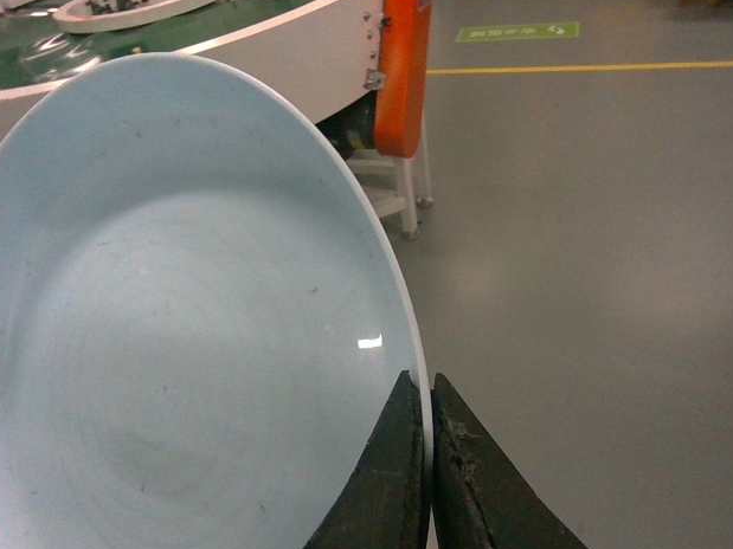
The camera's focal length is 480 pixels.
**At what distance from the camera does the surface at x=72, y=20 appear? Reply in plain English.**
The depth is 55.0 inches.

**Straight-line distance, the surface at x=72, y=20 to the surface at x=97, y=363? Reply in plain English.**
Roughly 64.9 inches.

**What's the depth to the surface at x=97, y=363? Reply in plain English.**
The surface at x=97, y=363 sits about 5.9 inches away.

